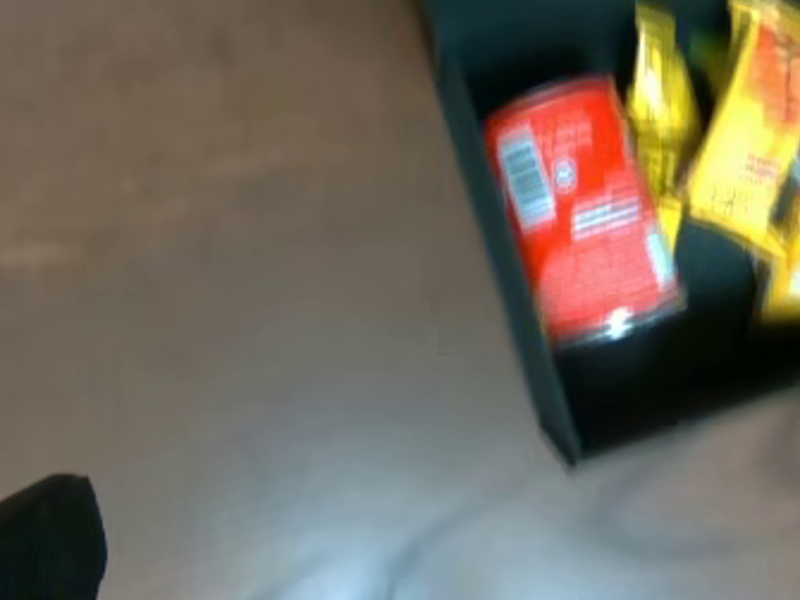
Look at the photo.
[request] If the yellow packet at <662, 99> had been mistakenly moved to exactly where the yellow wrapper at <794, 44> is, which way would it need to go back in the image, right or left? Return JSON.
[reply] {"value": "left"}
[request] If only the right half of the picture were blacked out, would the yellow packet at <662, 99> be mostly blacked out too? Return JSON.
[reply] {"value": "yes"}
